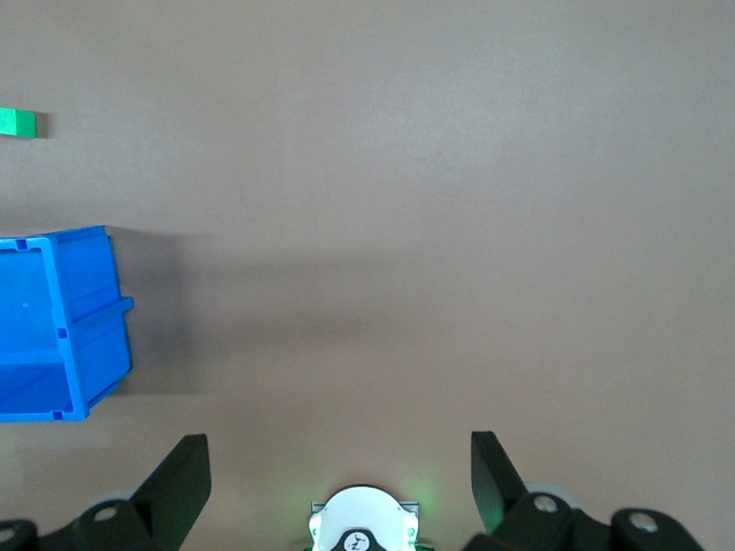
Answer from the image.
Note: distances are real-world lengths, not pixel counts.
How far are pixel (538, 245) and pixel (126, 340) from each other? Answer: approx. 0.669 metres
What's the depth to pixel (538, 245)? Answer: approx. 0.663 metres
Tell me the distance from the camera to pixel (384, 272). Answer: approx. 0.685 metres
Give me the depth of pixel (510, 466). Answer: approx. 0.124 metres
